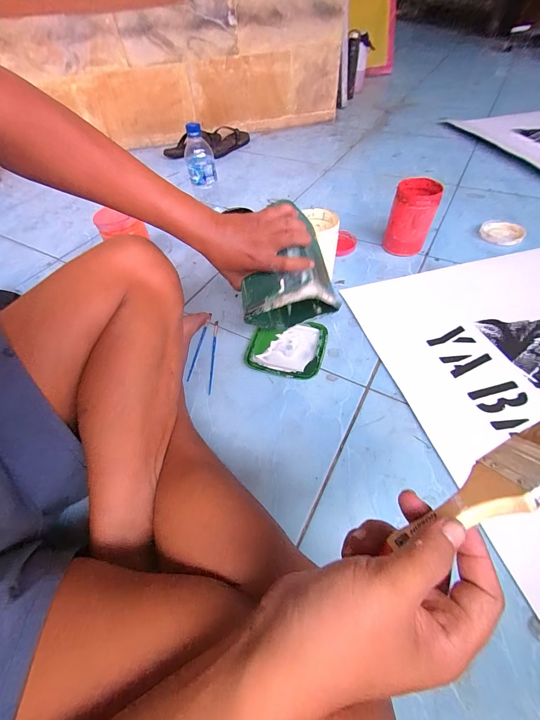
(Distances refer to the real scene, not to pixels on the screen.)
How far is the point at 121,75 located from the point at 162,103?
0.459 feet

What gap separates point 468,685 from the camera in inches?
11.01

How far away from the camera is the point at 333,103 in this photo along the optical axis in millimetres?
1192

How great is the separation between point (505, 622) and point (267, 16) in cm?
158.4

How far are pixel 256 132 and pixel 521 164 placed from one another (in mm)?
949

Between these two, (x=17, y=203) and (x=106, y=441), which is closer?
(x=106, y=441)

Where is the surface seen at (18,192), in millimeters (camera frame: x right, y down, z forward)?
(-862, -572, 1009)

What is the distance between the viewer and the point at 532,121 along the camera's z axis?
1.14 meters

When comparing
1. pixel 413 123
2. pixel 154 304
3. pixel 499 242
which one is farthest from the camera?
pixel 413 123

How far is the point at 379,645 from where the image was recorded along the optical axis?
128mm

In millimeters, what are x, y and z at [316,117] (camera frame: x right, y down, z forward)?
(192, -1006, 1224)

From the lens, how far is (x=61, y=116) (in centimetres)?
26.9

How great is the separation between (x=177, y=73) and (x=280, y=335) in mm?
1151

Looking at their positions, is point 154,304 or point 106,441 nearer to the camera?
point 106,441

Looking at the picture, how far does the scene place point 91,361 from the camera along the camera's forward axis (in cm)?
34.1

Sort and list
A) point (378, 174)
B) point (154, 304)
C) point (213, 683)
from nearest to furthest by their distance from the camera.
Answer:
point (213, 683) → point (154, 304) → point (378, 174)

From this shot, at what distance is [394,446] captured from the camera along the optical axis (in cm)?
41.0

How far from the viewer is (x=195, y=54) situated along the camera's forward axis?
3.355 feet

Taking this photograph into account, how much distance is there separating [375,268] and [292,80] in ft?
3.29

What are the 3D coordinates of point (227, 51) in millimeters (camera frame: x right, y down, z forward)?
(-150, -1084, 1037)

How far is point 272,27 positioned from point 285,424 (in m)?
1.35

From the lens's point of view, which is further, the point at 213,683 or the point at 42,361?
the point at 42,361

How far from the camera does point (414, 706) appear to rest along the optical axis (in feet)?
0.91
